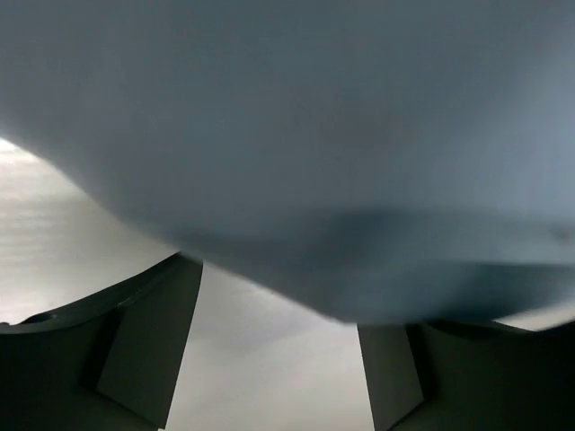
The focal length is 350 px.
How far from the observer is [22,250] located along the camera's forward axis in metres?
0.146

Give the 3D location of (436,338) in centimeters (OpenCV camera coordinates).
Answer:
(2.7, 2.2, 6.5)

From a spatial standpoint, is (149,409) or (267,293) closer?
(149,409)

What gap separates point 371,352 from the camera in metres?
0.111

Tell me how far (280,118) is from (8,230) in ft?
0.392

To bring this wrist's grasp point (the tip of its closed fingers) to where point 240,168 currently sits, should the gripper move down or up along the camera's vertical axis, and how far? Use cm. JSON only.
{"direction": "up", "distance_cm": 3.5}

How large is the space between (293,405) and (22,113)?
21.1 centimetres

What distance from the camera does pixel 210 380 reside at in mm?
195

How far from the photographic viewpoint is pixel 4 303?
0.146 metres

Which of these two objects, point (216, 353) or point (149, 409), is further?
point (216, 353)

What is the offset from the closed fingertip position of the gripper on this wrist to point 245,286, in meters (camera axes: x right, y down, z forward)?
(-0.017, 0.021, 0.044)

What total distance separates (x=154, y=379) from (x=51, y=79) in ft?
0.369

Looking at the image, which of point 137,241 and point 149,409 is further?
point 137,241

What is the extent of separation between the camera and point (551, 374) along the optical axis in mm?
40

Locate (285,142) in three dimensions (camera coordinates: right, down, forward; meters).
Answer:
(-0.001, -0.028, 0.130)

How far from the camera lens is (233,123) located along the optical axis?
0.131 metres

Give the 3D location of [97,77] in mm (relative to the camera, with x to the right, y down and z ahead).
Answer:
(-71, -52, 130)

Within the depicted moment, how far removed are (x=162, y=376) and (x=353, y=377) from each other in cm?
17.0

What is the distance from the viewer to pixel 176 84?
0.131 metres

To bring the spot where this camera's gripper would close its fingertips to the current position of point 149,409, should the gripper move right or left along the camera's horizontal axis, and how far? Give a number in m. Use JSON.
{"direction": "left", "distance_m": 0.032}

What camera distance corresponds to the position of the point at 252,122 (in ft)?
0.428

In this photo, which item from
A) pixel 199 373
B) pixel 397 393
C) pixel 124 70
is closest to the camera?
pixel 397 393

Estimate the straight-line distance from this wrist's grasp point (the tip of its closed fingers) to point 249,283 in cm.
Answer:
5.0

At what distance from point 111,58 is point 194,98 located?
0.033 metres

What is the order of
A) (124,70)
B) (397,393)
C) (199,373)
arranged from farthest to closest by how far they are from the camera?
(199,373) > (124,70) > (397,393)

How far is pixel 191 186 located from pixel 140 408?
0.077m

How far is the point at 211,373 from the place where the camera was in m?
0.194
